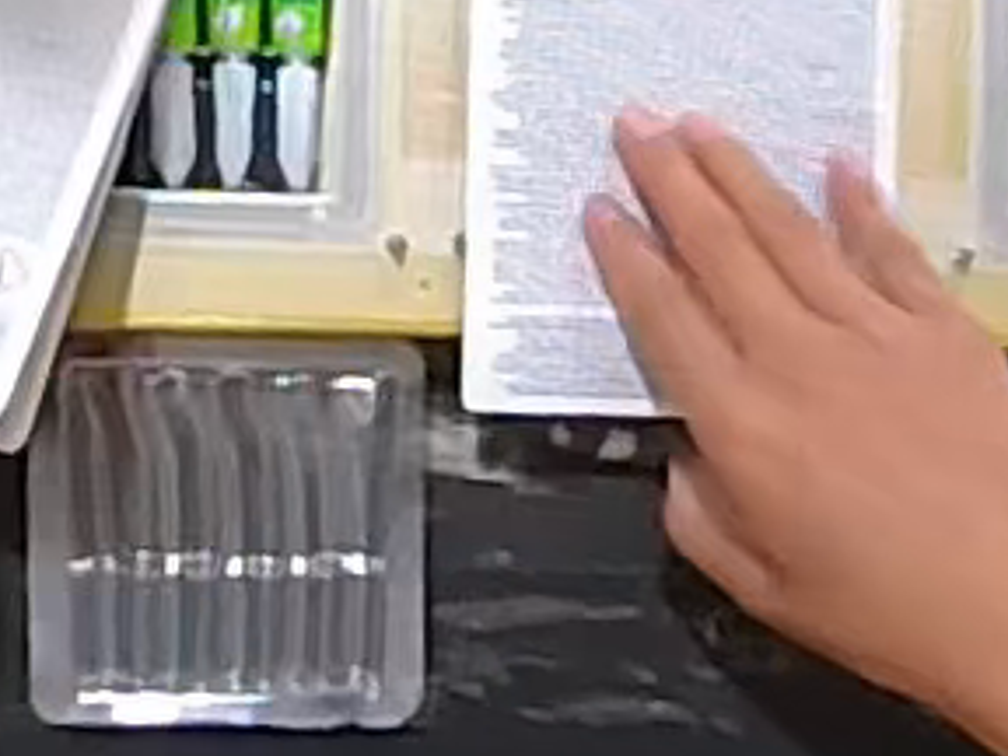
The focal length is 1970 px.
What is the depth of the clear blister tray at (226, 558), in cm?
53.7
